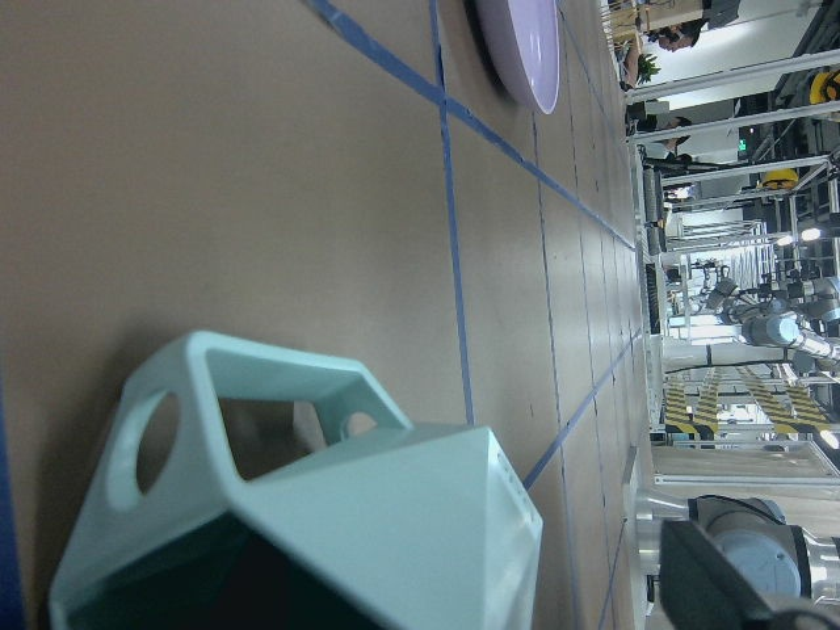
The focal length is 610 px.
### Find the left/right offset of the plate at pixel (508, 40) relative to the tips of the gripper.
The arm's lateral step to align the jaws with the plate is 3.7 centimetres right.

### How far forward along the tool axis does the plate sit relative to the gripper's fingertips?
The forward offset of the plate from the gripper's fingertips along the gripper's axis is 23.6 centimetres.

